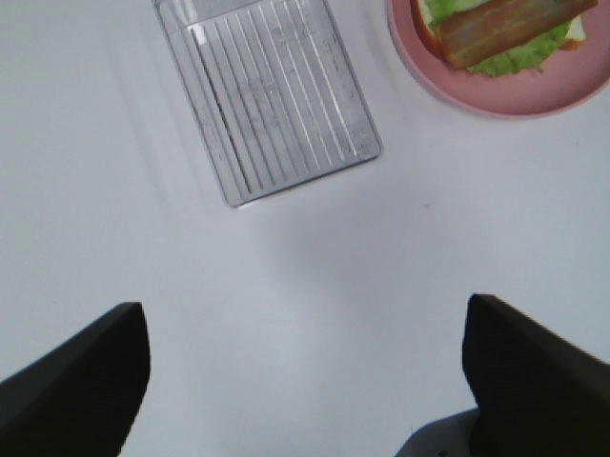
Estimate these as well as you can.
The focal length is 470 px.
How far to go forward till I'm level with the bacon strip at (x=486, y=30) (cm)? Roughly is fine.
30cm
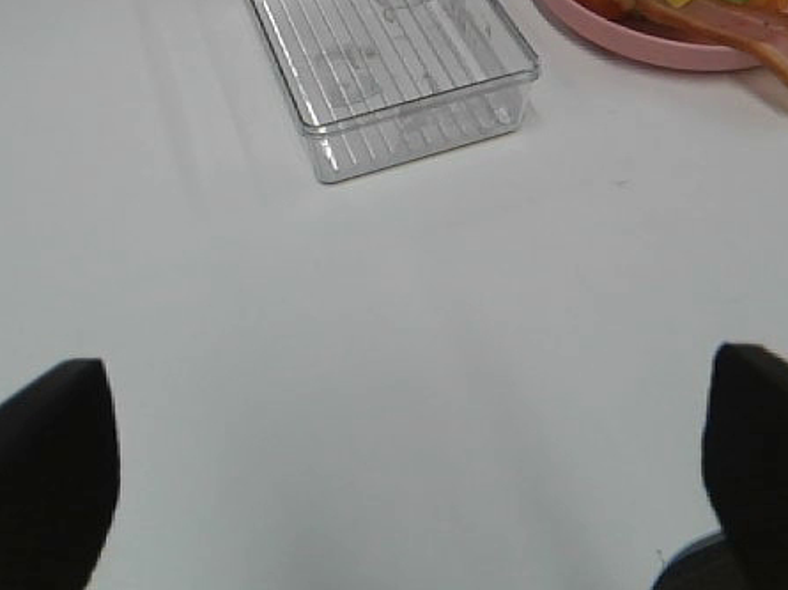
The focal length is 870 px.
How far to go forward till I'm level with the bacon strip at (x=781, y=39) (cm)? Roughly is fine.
38cm
